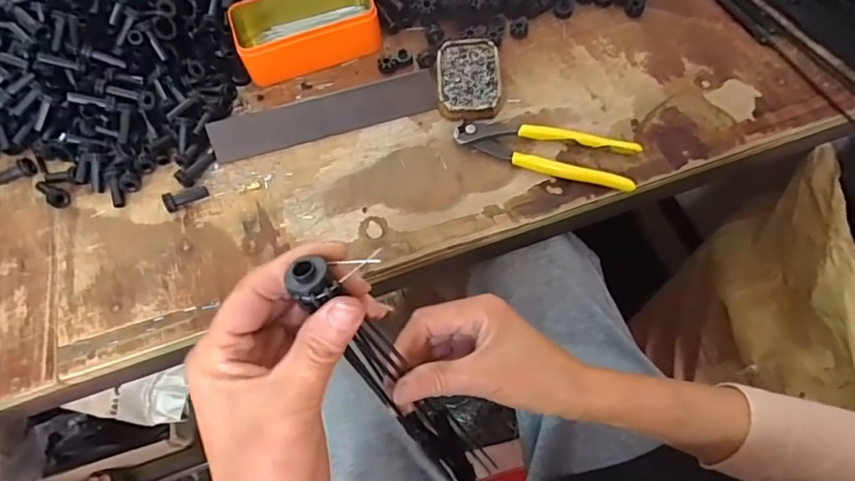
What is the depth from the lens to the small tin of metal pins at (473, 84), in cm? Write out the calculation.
Edge pixels: (469, 38), (469, 120)
Actual size parallel to the image plane: about 8.0 cm
Size in pixels = 120 - 38 = 82 px
Focal length: about 510 px
Depth = focal length * actual size / size in pixels = 510 * 8.0 / 82 = 49.8 cm
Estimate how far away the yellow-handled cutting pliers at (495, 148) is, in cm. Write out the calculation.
Edge pixels: (458, 144), (633, 180)
Actual size parallel to the image plane: about 16.3 cm
Size in pixels = sqrt((633 - 458)^2 + (180 - 144)^2) = 179 px
Depth = focal length * actual size / size in pixels = 510 * 16.3 / 179 = 46.4 cm
